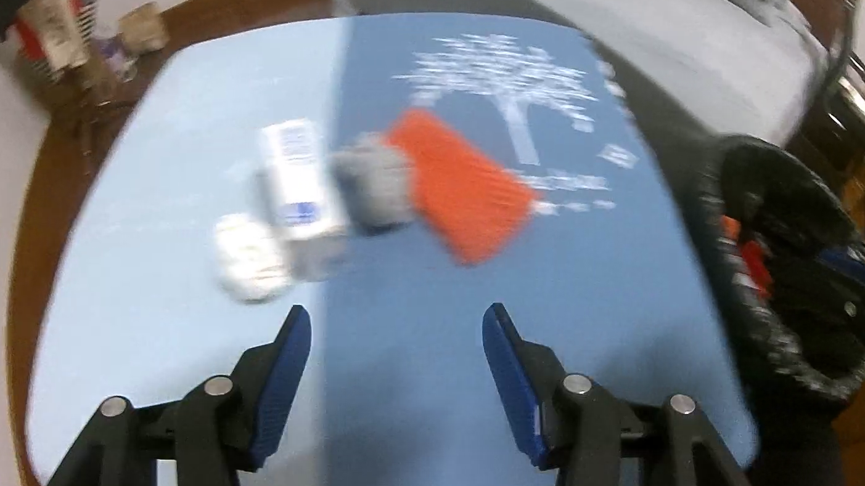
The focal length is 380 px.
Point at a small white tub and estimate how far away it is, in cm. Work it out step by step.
Position in the image: (249, 257)
Edge pixels: (241, 213), (261, 302)
Apparent size = sqrt((261 - 241)^2 + (302 - 213)^2) = 91 px
True size: about 5.8 cm
Distance from the camera = focal length * true size / apparent size = 380 * 5.8 / 91 = 24.2 cm
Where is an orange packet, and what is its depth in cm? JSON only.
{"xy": [462, 192], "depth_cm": 26.9}
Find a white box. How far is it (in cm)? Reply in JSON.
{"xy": [301, 189], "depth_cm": 22.9}
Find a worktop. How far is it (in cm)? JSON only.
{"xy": [181, 349], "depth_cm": 22.3}
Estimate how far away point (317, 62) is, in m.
0.41
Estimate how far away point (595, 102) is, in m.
0.36
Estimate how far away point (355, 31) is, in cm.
44.7
